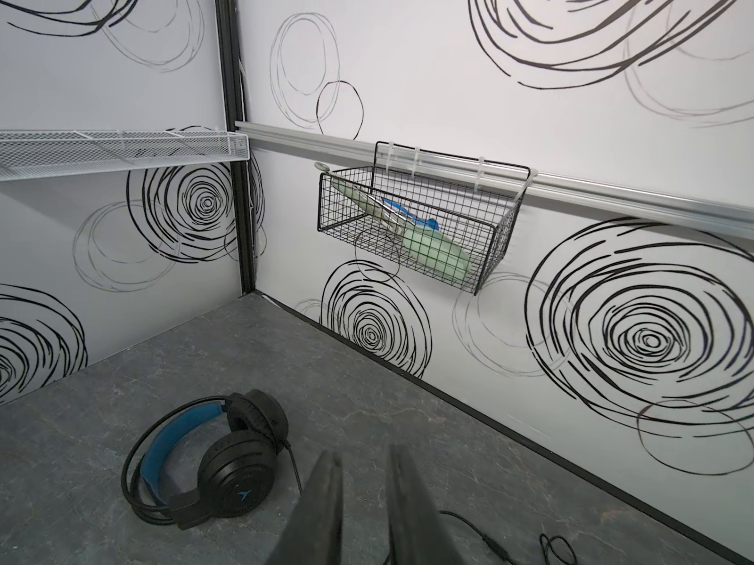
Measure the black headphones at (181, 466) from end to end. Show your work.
Physical size ≈ 24.5 cm
Edges: (121, 481), (287, 441)
Size in the image = √((287 − 121)² + (481 − 441)²) = 171 px
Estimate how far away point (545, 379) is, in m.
0.561
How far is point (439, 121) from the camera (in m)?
0.525
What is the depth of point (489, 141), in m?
0.491
